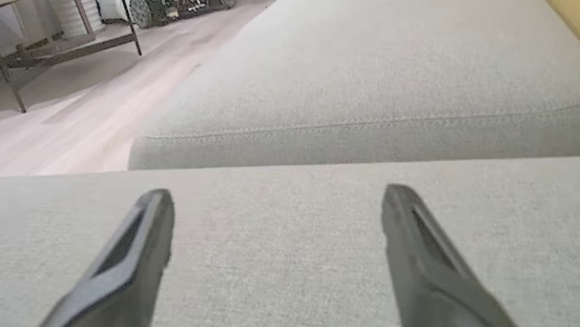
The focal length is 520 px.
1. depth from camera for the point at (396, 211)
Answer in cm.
10.1 cm.
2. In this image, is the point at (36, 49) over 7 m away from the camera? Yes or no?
No.
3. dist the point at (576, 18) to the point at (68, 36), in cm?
323.0 cm.
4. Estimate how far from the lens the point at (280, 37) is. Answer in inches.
30.3 in.
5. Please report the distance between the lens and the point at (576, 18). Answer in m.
0.738 m.
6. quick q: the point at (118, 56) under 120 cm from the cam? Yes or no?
No.
